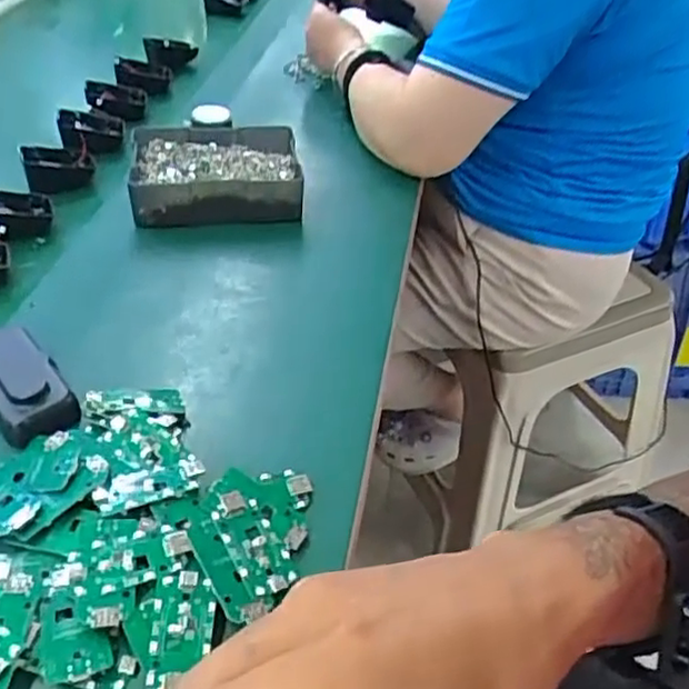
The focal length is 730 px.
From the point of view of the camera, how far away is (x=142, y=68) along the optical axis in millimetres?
922

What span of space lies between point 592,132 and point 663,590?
630mm

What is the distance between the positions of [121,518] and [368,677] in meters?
0.260

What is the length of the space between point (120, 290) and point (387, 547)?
2.654 feet

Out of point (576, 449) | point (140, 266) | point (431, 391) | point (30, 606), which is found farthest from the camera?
point (576, 449)

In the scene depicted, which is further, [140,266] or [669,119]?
[669,119]

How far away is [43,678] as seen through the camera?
361 millimetres

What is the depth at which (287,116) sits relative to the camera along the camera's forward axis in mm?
988

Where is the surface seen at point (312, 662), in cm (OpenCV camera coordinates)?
(-0.9, 8.6, 19.7)

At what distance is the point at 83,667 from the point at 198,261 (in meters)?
0.381

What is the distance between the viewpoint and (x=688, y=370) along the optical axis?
150.2 cm

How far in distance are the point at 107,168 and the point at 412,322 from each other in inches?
15.86

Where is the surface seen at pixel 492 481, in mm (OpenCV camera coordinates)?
(212, 196, 1041)

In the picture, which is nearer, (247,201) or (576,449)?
(247,201)

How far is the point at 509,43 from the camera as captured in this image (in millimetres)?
716

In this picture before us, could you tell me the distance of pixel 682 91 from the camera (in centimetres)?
80.6

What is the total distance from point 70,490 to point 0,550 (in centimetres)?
4.8

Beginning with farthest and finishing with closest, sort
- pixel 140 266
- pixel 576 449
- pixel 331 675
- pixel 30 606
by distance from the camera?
pixel 576 449 → pixel 140 266 → pixel 30 606 → pixel 331 675

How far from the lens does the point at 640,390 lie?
3.573 feet

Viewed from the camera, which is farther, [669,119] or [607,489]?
[607,489]

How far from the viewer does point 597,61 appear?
732mm

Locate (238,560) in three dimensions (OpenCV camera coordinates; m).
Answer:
(-0.060, 0.121, 0.409)

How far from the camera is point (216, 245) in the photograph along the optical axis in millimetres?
681
